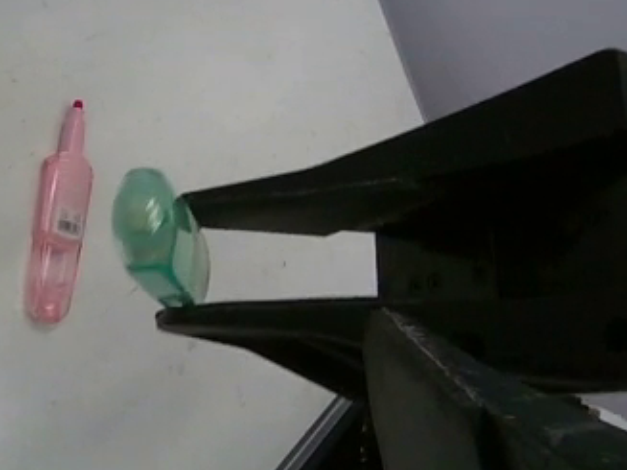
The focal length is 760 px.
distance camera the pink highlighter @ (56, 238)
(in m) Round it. 0.36
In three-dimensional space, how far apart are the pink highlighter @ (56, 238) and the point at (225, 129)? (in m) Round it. 0.15
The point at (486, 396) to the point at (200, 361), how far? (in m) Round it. 0.36
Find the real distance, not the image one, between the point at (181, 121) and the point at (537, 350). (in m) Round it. 0.32
